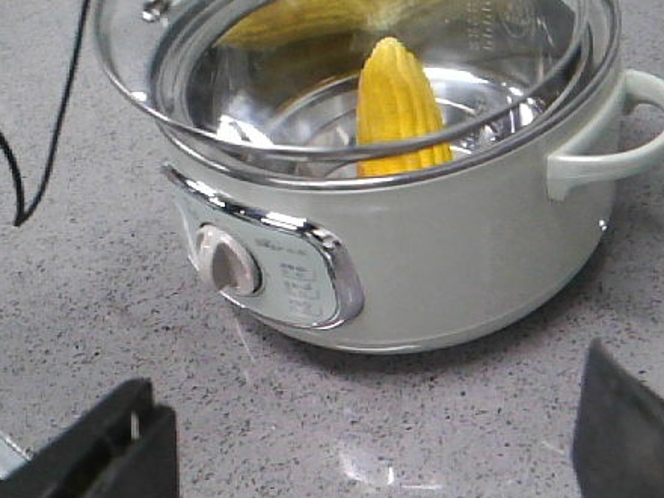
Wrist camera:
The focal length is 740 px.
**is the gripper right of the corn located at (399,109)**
no

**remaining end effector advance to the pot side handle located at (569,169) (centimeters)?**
Estimated 20.2cm.

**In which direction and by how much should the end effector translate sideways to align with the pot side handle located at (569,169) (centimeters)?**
8.5cm right, more or less.

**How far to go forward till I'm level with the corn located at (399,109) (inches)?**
11.8in more.

